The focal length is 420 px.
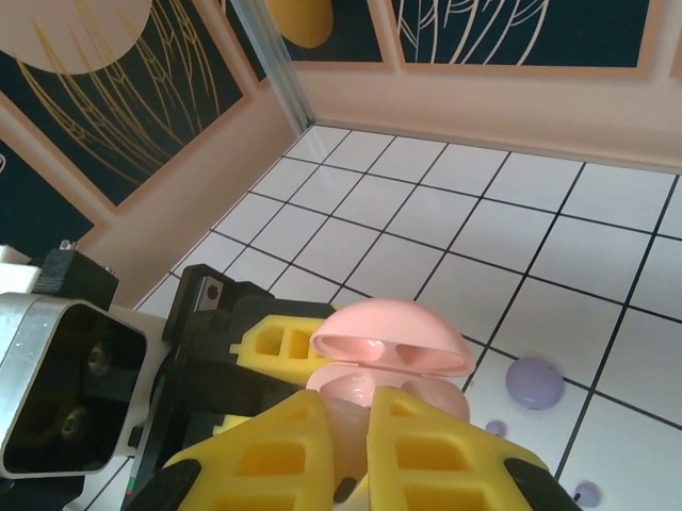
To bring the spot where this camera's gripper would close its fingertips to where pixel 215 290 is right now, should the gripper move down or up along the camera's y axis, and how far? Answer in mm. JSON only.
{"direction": "up", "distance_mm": 21}

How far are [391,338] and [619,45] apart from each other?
0.525 m

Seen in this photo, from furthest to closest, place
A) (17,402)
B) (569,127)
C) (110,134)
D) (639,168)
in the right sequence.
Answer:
(110,134) > (569,127) > (639,168) > (17,402)

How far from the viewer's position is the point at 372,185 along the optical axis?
666 mm

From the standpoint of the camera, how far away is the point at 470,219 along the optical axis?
1.819 ft

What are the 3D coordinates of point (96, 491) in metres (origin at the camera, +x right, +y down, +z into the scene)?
(-0.282, 0.267, 0.480)

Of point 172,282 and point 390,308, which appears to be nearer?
point 390,308

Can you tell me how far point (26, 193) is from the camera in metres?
0.576

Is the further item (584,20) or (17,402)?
(584,20)

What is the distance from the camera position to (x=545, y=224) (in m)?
0.510

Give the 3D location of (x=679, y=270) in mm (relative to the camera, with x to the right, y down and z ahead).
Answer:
(342, 11, 420)

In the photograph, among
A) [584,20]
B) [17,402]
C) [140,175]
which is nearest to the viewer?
[17,402]

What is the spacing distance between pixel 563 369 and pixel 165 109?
0.676 metres

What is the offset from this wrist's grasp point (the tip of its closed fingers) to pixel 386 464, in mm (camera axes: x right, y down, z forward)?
(5, -4, -31)

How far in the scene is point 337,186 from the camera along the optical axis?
2.276 feet

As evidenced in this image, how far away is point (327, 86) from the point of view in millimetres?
796

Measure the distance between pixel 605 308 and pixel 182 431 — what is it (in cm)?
42.4

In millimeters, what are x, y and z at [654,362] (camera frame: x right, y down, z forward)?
(284, 93, 376)

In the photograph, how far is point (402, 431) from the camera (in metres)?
0.071

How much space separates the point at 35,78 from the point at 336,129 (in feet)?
1.547

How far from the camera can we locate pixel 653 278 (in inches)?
16.70

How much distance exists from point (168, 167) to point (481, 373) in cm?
59.1

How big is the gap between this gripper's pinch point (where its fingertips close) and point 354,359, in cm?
2.5

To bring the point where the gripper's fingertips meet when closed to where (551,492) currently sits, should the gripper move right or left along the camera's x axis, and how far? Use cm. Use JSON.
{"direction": "right", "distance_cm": 2.6}

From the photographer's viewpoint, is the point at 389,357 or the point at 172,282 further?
the point at 172,282

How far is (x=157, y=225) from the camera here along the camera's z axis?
72.6 centimetres

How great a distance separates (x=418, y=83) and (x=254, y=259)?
14.88 inches
